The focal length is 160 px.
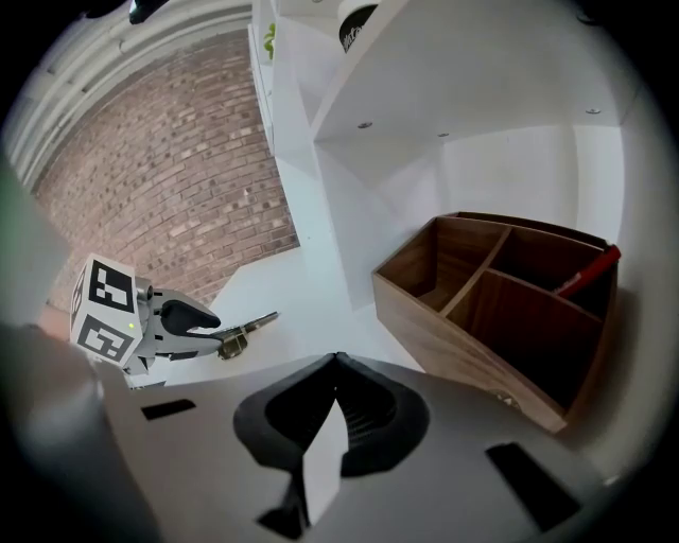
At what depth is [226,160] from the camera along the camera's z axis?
0.667 meters

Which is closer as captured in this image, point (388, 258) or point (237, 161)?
point (388, 258)

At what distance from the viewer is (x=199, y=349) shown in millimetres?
168

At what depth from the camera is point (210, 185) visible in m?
0.680

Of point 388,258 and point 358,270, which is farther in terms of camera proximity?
point 358,270

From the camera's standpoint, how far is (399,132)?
15.6cm

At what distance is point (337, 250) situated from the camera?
0.657 ft

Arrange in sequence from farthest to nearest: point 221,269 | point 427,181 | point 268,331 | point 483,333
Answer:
point 221,269 → point 268,331 → point 427,181 → point 483,333

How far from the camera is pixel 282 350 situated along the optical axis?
0.210 m

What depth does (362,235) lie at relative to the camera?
0.202m

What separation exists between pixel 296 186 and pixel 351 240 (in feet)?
2.328

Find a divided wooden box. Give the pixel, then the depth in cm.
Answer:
(457, 337), 8.2 cm

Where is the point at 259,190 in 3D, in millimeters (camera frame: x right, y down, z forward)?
(-446, -478, 790)

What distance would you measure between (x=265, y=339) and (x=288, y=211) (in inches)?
32.60

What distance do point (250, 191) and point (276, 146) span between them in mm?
315

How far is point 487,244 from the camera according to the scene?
0.127 m

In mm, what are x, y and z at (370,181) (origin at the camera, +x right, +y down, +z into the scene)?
(40, -115, 179)

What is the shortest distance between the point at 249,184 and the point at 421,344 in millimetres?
1024
